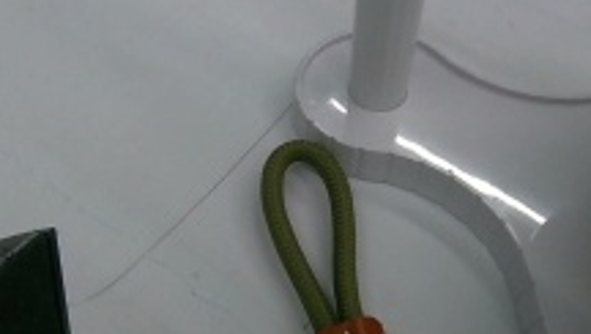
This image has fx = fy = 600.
**Question:** Looking at this photo, what's the depth of the white stand near <389, 9>? Answer in cm. Return JSON.
**Answer:** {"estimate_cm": 17.8}

**Question:** Is the olive key strap near <326, 269> less than 40 cm away from where the picture was taken? Return JSON.
**Answer:** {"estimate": true}

**Question:** What is the depth value of point <4, 31>? Answer in cm. Return JSON.
**Answer:** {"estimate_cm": 24.8}

**Question:** Depth reading at point <376, 102>? Answer in cm. Return JSON.
**Answer:** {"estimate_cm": 20.1}

**Question:** how far is the olive key strap near <326, 269> from point <171, 4> in real life
Answer in cm. Return JSON.
**Answer:** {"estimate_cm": 13.8}

**Question:** farther from camera: point <450, 45> than point <310, 195>? Return JSON.
**Answer:** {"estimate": true}

